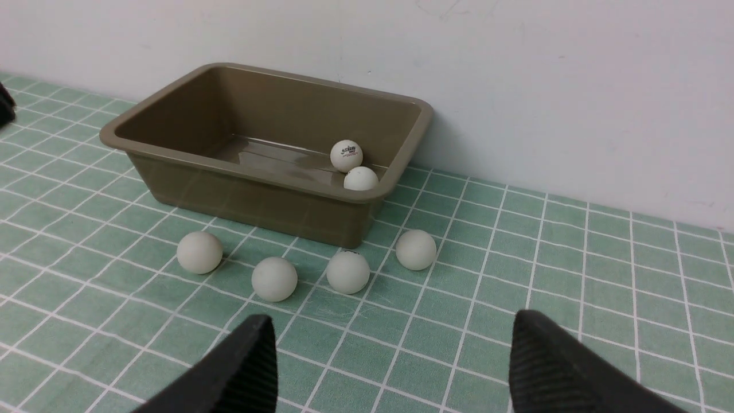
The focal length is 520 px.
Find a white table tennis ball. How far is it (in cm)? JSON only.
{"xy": [199, 245], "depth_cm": 47.9}
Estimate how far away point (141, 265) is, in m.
0.50
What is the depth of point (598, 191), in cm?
62.6
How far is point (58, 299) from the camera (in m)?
0.46
